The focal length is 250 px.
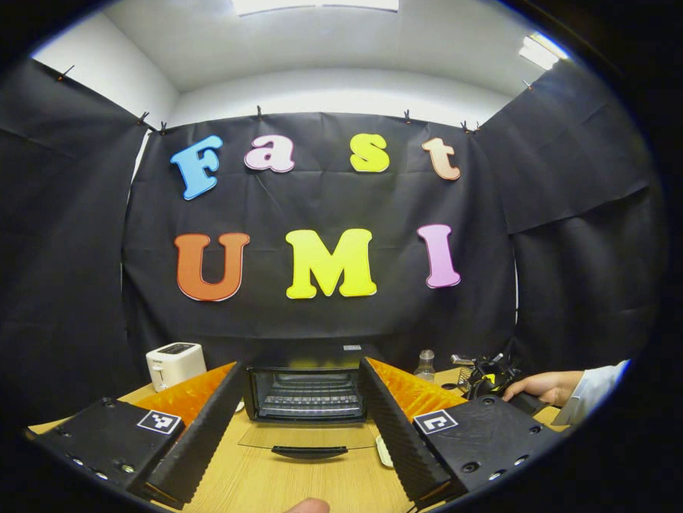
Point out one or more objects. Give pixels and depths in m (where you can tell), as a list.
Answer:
- counter (277, 487)
- electric oven (306, 392): 0.554 m

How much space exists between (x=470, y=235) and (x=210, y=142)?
126.6 cm

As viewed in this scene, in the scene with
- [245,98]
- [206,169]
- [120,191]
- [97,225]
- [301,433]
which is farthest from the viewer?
[245,98]

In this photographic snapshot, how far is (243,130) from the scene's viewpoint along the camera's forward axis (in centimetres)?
94.6

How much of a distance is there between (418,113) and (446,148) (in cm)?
40.6

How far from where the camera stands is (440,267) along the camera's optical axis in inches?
35.76

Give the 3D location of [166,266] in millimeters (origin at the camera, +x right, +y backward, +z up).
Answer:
(-660, -753, -41)

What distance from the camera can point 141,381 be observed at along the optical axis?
60.7 centimetres

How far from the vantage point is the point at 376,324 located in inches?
32.83

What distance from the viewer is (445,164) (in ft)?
3.329

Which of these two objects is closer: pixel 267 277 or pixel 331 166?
pixel 267 277

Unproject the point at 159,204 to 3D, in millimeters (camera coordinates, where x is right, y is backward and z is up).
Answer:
(-745, -785, 251)

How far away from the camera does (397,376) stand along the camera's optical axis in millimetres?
120

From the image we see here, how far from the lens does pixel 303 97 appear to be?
4.186 ft

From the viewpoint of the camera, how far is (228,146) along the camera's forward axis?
92.2 centimetres

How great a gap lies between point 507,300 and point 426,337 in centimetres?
45.0

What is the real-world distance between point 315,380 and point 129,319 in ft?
2.457
